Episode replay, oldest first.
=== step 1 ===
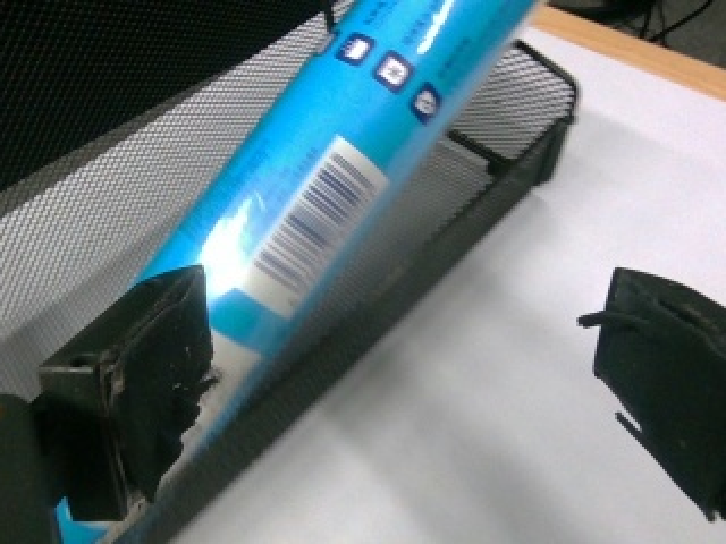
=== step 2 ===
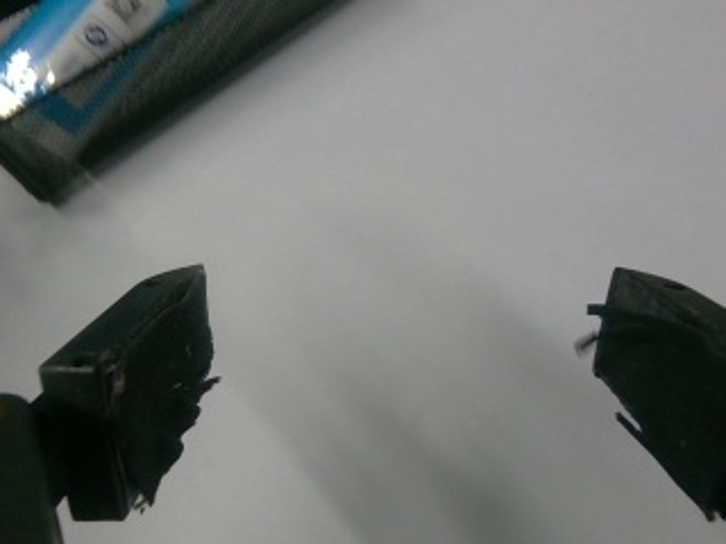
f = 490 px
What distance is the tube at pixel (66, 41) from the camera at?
0.247 metres.
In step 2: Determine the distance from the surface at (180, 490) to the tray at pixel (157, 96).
0.227 metres.
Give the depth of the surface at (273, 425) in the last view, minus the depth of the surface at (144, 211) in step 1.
-0.107 metres.
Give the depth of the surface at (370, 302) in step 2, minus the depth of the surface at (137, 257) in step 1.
-0.070 metres.
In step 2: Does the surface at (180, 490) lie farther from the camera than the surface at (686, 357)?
Yes.
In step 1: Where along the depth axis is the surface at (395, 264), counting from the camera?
0.269 metres.
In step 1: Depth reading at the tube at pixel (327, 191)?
0.166 metres.
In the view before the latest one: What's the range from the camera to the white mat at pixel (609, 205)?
0.273 metres.
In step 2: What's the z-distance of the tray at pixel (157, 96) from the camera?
0.297 metres.
